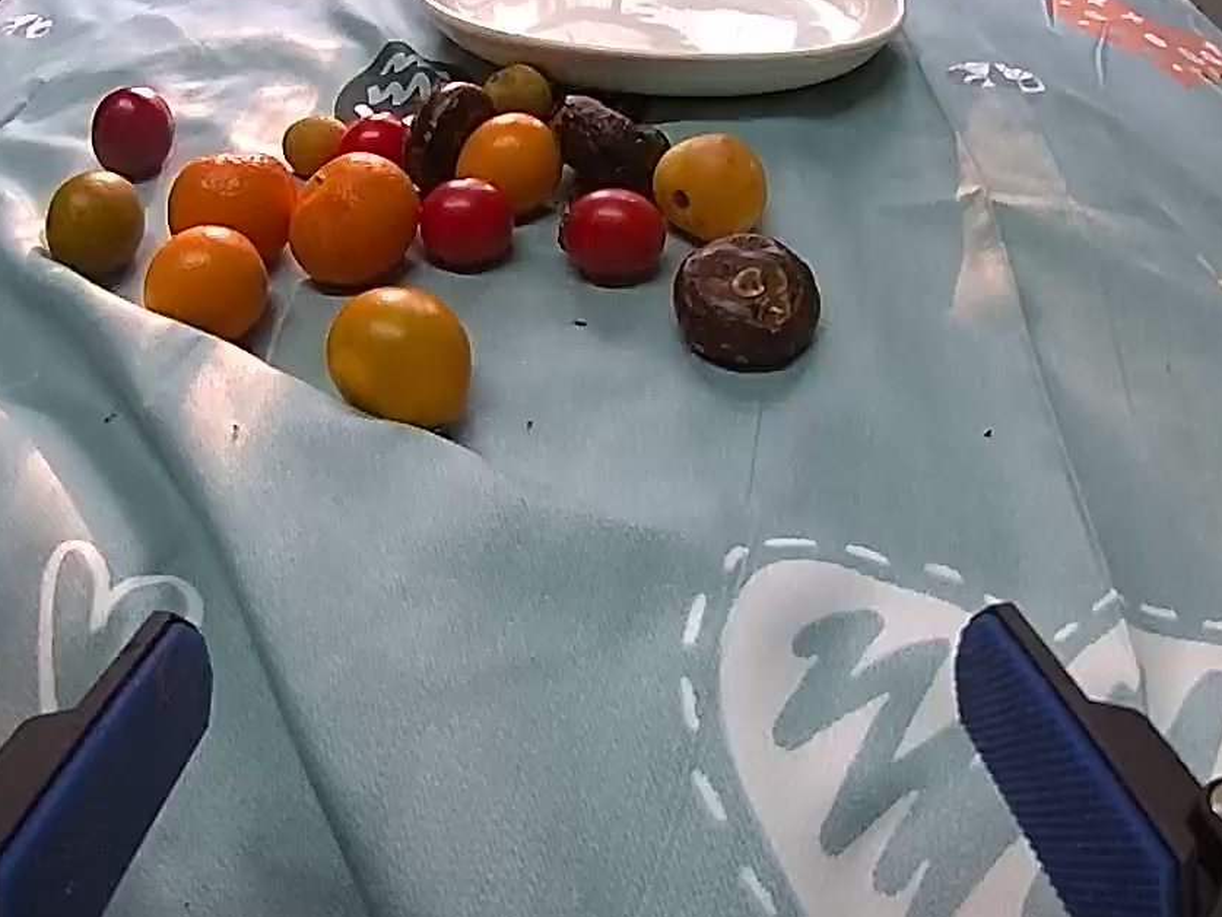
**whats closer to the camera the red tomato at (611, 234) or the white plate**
That's the red tomato.

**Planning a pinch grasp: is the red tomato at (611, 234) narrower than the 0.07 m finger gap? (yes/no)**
yes

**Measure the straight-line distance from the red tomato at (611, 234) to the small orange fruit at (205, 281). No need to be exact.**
Close to 0.13 m.

